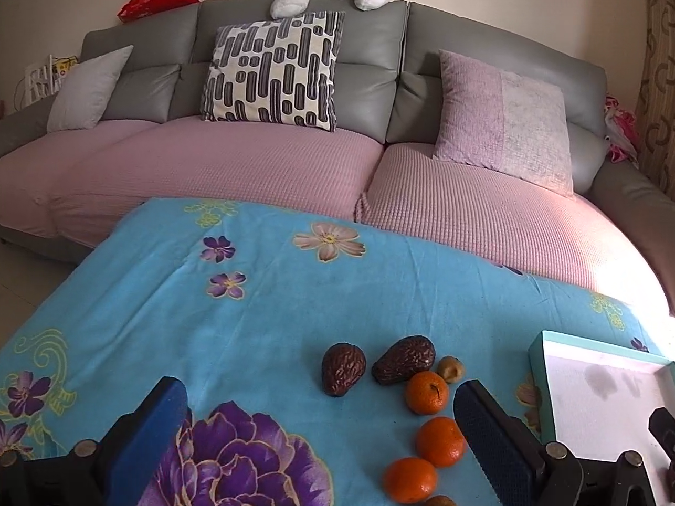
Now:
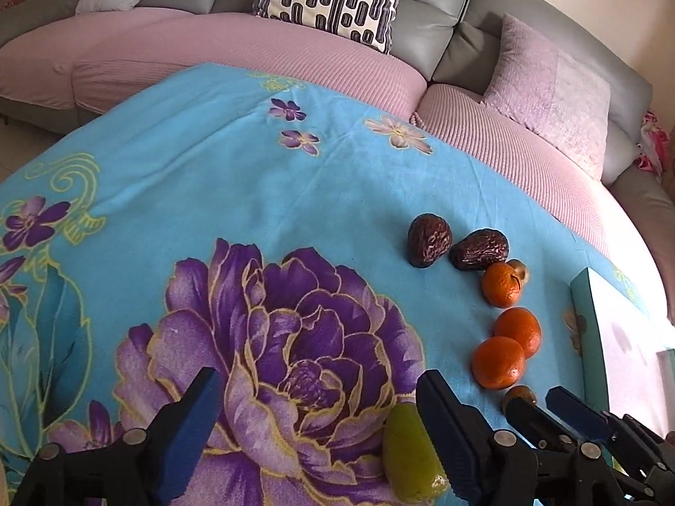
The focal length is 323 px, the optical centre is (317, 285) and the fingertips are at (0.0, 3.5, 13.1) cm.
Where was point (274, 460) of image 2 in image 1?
out of view
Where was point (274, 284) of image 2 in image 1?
[201, 439]
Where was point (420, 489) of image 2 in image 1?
out of view
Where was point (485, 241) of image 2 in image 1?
[404, 354]
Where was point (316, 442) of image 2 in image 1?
out of view
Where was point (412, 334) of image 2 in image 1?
[321, 466]
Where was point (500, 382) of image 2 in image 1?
[408, 499]
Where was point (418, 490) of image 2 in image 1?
out of view
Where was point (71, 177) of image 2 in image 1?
[47, 354]
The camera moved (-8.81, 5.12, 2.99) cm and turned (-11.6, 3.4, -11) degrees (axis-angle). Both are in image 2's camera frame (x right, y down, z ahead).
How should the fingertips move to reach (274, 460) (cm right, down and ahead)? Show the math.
Same point in image 1: out of view, so can't triangulate
Depth ~ 13.3 cm
Right of the camera ~ -2.0 cm
Down from the camera ~ 8.1 cm
From the fingertips = (right, down, depth) - fingertips = (-2.0, 8.1, 13.3) - (0.0, 3.5, 13.1) = (-2.0, 4.6, 0.2) cm
Between the fingers? no
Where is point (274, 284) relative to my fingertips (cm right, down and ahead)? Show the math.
Same point in image 1: (201, 439)
Lens distortion: too large to triangulate
Depth ~ 18.5 cm
Right of the camera = (x - centre x) * depth / focal length = (274 - 317) * 18.5 / 323 = -2.5 cm
Down from the camera = (y - centre y) * depth / focal length = (284 - 285) * 18.5 / 323 = -0.1 cm
From the fingertips = (right, down, depth) - fingertips = (-2.5, -0.1, 18.5) - (0.0, 3.5, 13.1) = (-2.5, -3.6, 5.4) cm
Between the fingers? no
